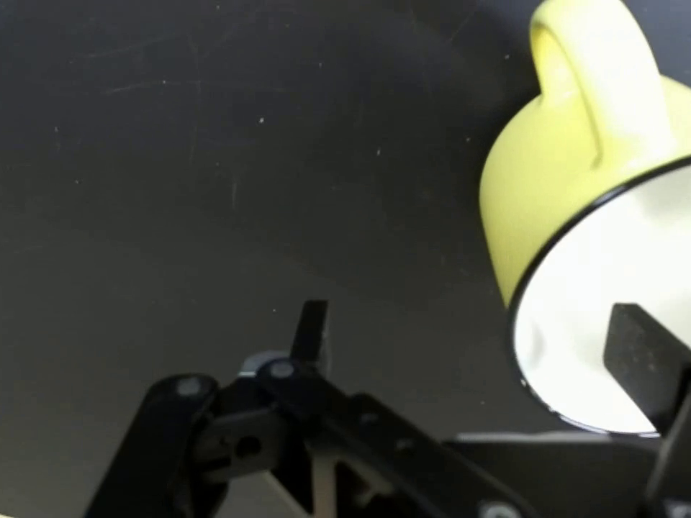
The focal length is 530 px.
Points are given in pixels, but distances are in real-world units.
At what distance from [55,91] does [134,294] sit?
0.309 feet

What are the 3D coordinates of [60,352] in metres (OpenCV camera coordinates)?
(-0.143, 0.047, 0.274)

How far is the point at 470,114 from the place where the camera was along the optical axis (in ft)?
0.632

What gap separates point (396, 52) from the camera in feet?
0.597

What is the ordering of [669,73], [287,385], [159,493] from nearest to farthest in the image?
[159,493] < [287,385] < [669,73]

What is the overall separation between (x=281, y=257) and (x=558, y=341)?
12.7 cm

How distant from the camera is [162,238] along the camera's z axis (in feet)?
0.761

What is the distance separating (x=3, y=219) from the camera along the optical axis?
230 millimetres

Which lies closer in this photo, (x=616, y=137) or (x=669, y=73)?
(x=616, y=137)

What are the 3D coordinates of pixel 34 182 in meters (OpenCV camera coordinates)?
(-0.124, -0.031, 0.220)

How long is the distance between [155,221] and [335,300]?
8.5 cm

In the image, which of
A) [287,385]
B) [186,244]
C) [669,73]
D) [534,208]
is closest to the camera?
[287,385]

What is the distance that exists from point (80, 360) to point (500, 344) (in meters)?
0.213

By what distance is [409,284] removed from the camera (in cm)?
23.9

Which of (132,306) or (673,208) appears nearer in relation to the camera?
(673,208)

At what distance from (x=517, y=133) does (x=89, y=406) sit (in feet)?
0.866

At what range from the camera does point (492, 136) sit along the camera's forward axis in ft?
0.645

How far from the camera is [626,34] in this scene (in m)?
0.111

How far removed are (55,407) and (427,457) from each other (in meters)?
0.283

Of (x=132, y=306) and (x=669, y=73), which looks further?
(x=132, y=306)

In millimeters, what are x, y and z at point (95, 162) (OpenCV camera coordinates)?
(-98, -38, 213)

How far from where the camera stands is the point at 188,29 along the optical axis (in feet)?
0.598

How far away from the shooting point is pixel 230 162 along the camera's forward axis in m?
0.210
